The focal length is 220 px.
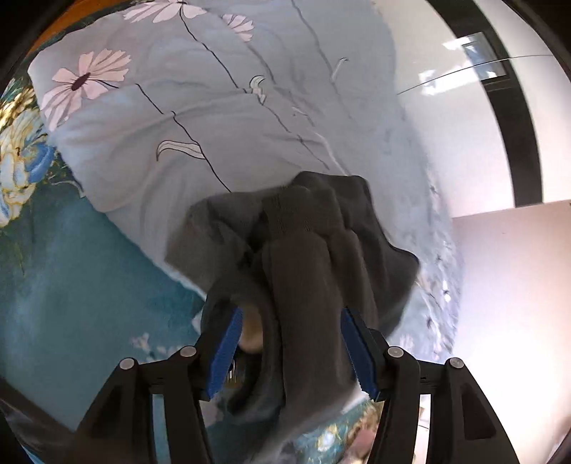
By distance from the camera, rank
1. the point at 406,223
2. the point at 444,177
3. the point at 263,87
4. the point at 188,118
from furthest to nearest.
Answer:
the point at 444,177, the point at 406,223, the point at 263,87, the point at 188,118

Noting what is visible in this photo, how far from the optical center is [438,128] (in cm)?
86.8

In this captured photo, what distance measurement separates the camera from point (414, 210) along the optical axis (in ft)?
2.282

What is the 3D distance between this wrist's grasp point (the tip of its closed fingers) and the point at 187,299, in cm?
19.4

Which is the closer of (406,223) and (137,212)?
(137,212)

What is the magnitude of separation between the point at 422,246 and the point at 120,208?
85.8 centimetres

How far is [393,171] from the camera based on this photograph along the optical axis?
0.610m

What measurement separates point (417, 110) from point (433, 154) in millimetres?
289

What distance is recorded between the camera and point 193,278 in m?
0.224

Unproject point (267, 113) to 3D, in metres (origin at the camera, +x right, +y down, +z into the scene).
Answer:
(-0.035, -0.223, 0.308)

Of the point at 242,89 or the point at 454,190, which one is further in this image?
the point at 454,190

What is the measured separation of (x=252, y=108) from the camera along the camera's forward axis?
28.7 centimetres

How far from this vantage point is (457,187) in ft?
3.563

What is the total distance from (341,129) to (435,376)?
1.694 feet

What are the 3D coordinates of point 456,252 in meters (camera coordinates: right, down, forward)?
(1.057, 0.016, 1.089)

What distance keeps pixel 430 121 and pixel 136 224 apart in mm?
1339

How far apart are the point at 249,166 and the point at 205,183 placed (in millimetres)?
76

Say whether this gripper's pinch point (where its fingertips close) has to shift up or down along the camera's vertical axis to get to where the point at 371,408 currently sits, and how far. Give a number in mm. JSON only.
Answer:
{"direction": "down", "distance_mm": 446}

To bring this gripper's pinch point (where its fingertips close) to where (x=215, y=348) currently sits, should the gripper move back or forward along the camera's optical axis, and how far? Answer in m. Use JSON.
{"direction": "back", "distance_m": 0.054}

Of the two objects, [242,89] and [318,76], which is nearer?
[242,89]

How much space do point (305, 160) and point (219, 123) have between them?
6.70 inches

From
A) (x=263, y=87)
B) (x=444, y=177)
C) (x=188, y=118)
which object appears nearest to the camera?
(x=188, y=118)

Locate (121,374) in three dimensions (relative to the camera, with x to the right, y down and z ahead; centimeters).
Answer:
(-5.9, 4.4, 5.1)

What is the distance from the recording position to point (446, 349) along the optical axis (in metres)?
0.884

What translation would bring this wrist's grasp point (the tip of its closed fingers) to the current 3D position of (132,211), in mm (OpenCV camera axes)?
(-161, -74, 51)

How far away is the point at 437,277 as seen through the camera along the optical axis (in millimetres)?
782

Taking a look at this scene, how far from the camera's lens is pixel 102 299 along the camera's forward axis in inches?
7.73
